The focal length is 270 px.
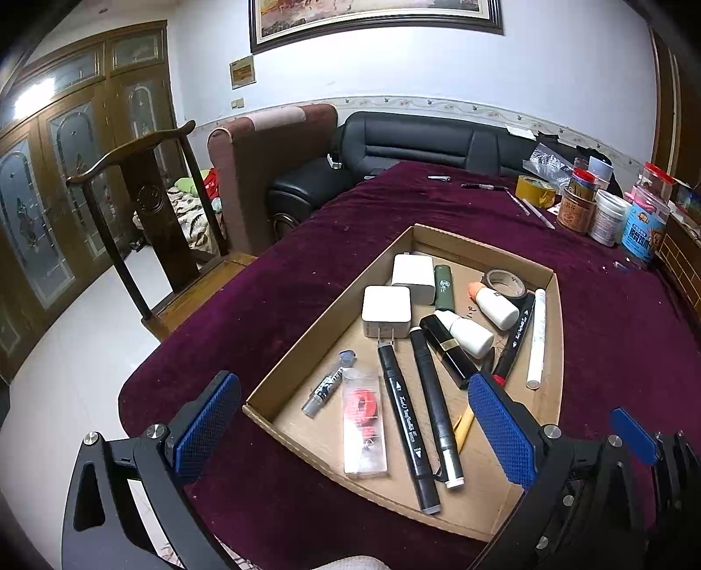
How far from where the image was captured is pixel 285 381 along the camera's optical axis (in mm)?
195

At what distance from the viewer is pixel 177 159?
2.202 meters

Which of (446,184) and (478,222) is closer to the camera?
(478,222)

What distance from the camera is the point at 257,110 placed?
1.745m

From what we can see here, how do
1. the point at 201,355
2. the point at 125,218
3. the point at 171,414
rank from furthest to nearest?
1. the point at 125,218
2. the point at 201,355
3. the point at 171,414

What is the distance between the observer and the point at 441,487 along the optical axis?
5.62 inches

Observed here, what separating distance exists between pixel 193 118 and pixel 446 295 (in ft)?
9.999

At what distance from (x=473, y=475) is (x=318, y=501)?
10.9 centimetres

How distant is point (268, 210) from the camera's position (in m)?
1.333

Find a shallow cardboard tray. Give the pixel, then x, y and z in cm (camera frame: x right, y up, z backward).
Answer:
[333, 307], at (-1.6, -0.9, -23.3)

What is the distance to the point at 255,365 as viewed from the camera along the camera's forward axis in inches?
8.83

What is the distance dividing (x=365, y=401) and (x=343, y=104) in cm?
193.2

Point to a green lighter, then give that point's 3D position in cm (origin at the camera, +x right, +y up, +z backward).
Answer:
[444, 285], at (9.9, 1.2, -27.8)

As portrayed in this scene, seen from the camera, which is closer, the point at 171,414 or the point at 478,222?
the point at 171,414

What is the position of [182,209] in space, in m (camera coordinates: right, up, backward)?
(-1.149, 0.592, -1.493)

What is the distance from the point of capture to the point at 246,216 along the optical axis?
4.025ft

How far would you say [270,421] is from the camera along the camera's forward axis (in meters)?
0.185

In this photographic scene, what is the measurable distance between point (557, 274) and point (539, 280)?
0.081 metres

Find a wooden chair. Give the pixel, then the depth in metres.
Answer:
(145, 219), 0.571 metres

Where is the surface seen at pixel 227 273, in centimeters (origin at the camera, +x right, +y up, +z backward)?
(-38.4, 7.1, -76.6)

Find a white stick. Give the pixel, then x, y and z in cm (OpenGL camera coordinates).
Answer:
[537,338], at (18.5, -4.1, -22.0)

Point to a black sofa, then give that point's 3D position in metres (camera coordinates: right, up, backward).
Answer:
(416,145), at (0.366, 0.851, -1.313)
